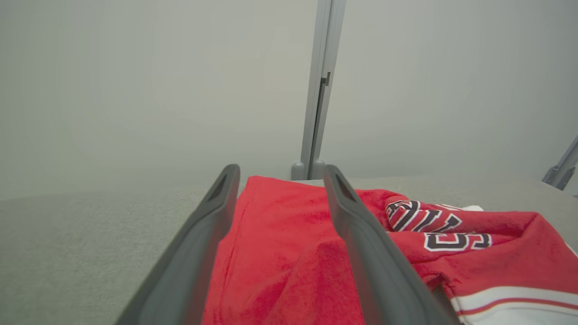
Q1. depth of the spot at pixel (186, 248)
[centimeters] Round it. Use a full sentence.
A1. The spot at pixel (186, 248) appears at a camera distance of 6 cm.

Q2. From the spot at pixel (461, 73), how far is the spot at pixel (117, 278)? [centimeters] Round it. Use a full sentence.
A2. The Euclidean distance from the spot at pixel (461, 73) to the spot at pixel (117, 278) measures 85 cm.

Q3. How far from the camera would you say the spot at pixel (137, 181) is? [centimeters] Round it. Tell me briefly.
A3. The spot at pixel (137, 181) sits 62 cm from the camera.

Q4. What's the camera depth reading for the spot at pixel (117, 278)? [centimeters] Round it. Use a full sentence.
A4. The estimated depth of the spot at pixel (117, 278) from the camera is 20 cm.

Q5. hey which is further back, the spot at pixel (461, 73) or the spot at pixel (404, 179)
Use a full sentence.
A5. Of the spot at pixel (461, 73) and the spot at pixel (404, 179), the one sitting further away is the spot at pixel (461, 73).

